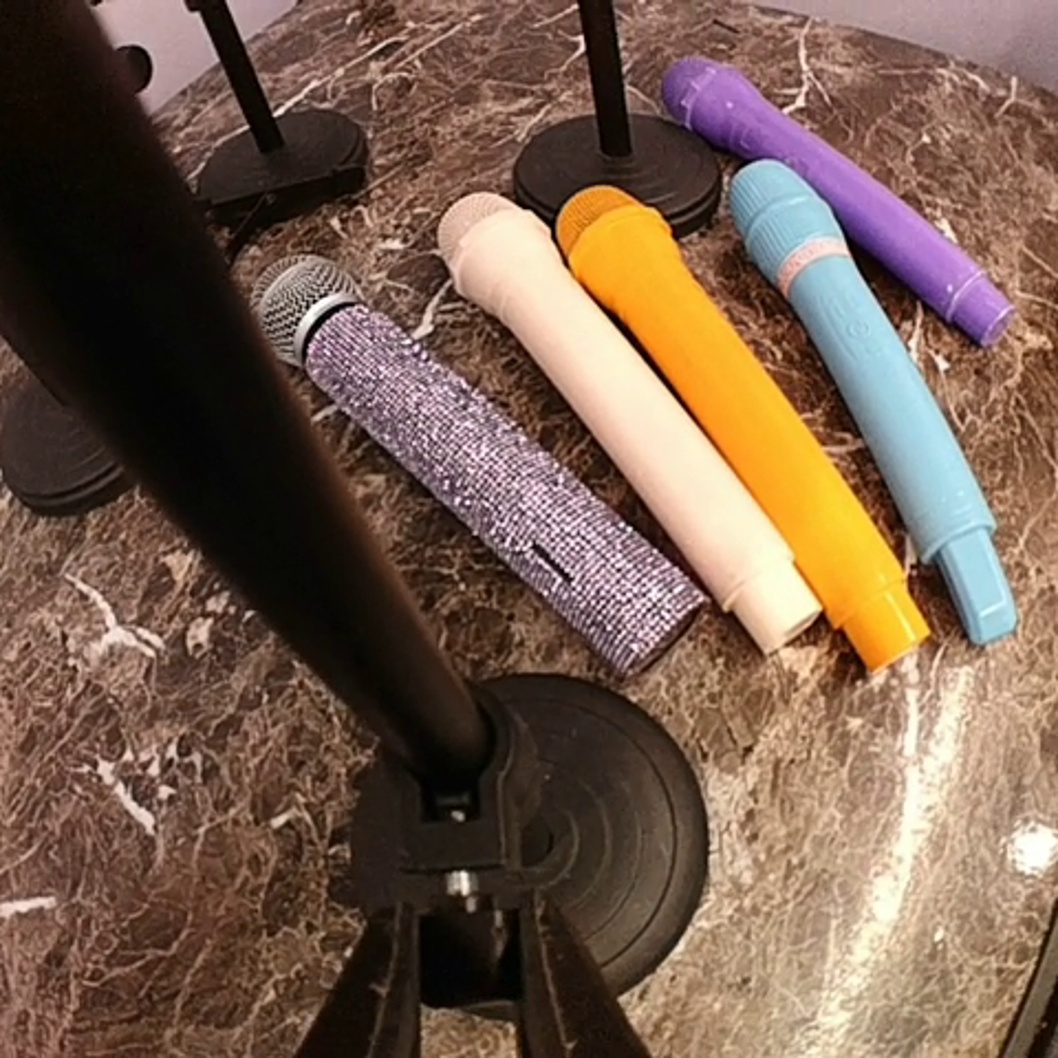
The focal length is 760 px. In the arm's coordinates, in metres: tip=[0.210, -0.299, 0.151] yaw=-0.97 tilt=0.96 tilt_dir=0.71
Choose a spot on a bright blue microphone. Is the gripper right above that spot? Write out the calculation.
Bright blue microphone: at (790, 230)
Where the gripper would land: (534, 934)
Error right in the image: about 0.131 m
Error up in the image: about 0.255 m
Image right, in the arm's axes = (cos(yaw), sin(yaw)) = (cos(-0.97), sin(-0.97)) = (0.565, -0.825)
Image up, in the arm's axes = (-sin(yaw), cos(yaw)) = (0.825, 0.565)
Move = error right * image right + error up * image up = 0.131 * (0.565, -0.825) + 0.255 * (0.825, 0.565) = (0.284, 0.036) m
New position = tip + move = (0.210, -0.299) + (0.284, 0.036) = (0.494, -0.263) m
Distance to move = sqrt(0.284^2 + 0.036^2) = 0.286 m
Lined up (within 0.02 m)? 0.286 >= 0.02, so no
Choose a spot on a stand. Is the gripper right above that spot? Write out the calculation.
Stand: at (642, 155)
Where the gripper would land: (534, 934)
Error right in the image: about 0.082 m
Error up in the image: about 0.346 m
Image right, in the arm's axes = (cos(yaw), sin(yaw)) = (cos(-0.97), sin(-0.97)) = (0.565, -0.825)
Image up, in the arm's axes = (-sin(yaw), cos(yaw)) = (0.825, 0.565)
Move = error right * image right + error up * image up = 0.082 * (0.565, -0.825) + 0.346 * (0.825, 0.565) = (0.332, 0.128) m
New position = tip + move = (0.210, -0.299) + (0.332, 0.128) = (0.542, -0.171) m
Distance to move = sqrt(0.332^2 + 0.128^2) = 0.356 m
Lined up (within 0.02 m)? 0.356 >= 0.02, so no
